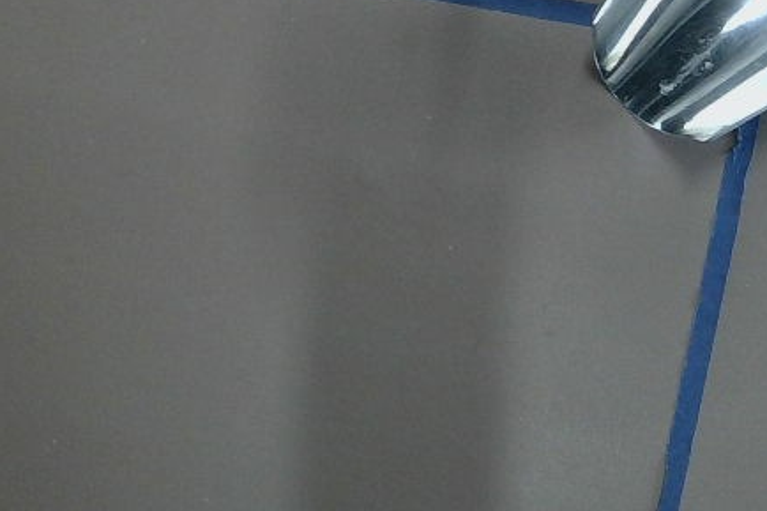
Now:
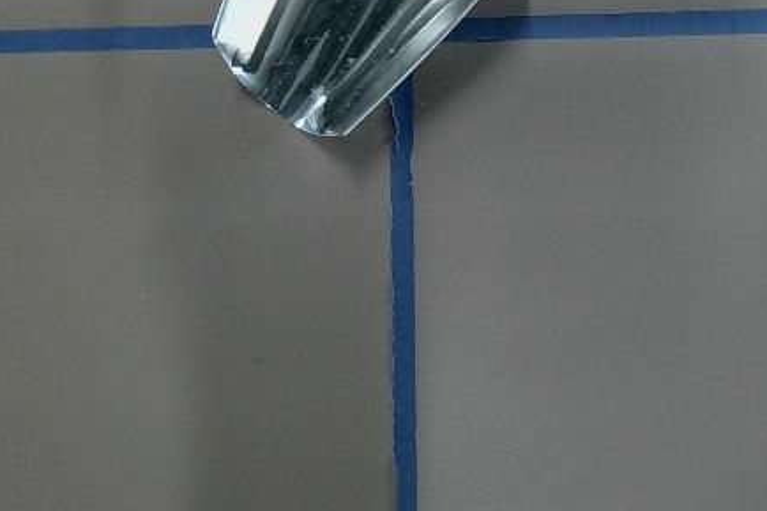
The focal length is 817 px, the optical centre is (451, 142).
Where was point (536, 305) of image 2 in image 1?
out of view
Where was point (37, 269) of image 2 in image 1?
[354, 201]
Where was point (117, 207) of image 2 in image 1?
[443, 159]
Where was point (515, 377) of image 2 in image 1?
out of view
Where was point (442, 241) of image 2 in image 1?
[760, 261]
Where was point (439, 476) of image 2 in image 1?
[707, 483]
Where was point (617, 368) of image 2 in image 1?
out of view
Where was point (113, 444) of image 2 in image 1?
[395, 381]
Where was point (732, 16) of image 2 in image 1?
out of view
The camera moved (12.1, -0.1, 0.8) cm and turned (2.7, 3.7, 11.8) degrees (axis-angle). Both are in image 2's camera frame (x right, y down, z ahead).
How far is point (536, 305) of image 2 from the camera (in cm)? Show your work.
Match in image 1: out of view, so can't triangulate
Estimated depth ~ 33.8 cm
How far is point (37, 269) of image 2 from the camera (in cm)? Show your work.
Match in image 1: (354, 201)
Lens distortion: small
Without the rotation = (354, 201) rotated by (-2.7, -3.7, -11.8) degrees = (318, 265)
Disparity in x = 318 - 37 = 281 px
Pixels from centre = 318 - 451 = -133 px
Depth = (focal length * move right - pixels from centre * move ahead) / disparity = (817 * 12.1 - (-133) * 0.8) / 281 = (9885.7 - (-106.4)) / 281 = 9992.1 / 281 = 35.6 cm
